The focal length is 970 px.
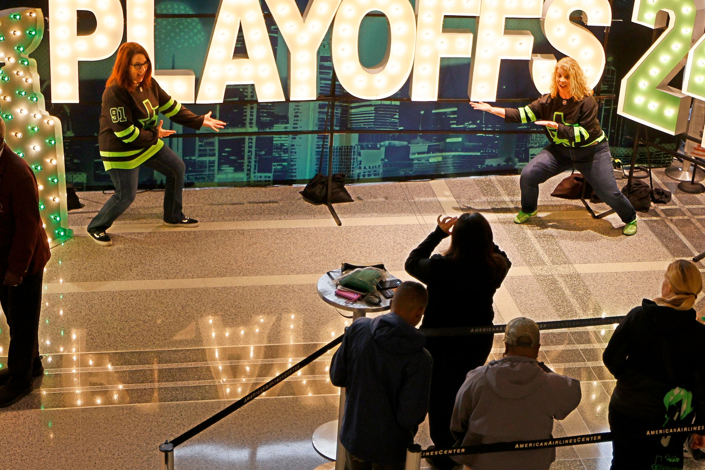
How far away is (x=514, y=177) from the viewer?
9480 millimetres

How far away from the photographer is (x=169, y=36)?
27.6 ft

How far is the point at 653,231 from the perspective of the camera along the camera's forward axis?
8374 mm

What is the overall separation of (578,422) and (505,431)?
1.72 m

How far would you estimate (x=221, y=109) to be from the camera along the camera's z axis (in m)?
8.77

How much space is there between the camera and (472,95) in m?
8.34

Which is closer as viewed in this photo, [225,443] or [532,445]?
[532,445]

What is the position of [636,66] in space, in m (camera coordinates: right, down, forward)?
(2.42, -1.43, 8.27)

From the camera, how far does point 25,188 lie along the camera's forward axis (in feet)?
17.5

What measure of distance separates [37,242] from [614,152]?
20.5 ft

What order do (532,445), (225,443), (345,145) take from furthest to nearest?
1. (345,145)
2. (225,443)
3. (532,445)

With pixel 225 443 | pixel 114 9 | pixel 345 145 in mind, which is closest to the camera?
pixel 225 443

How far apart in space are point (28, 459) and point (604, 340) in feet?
11.8

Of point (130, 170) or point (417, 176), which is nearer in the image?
point (130, 170)

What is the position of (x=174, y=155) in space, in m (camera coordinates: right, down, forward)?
(-1.42, -0.63, 7.82)

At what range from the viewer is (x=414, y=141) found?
9.25m

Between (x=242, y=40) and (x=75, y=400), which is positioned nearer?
(x=75, y=400)

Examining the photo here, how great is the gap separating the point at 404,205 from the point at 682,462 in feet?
15.1

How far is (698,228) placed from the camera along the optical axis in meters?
8.44

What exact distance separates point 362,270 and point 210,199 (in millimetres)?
3506

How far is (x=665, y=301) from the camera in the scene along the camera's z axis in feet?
13.7

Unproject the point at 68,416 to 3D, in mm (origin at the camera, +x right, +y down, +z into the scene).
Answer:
(-1617, 1038, 5577)

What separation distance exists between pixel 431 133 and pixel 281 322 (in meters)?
3.03
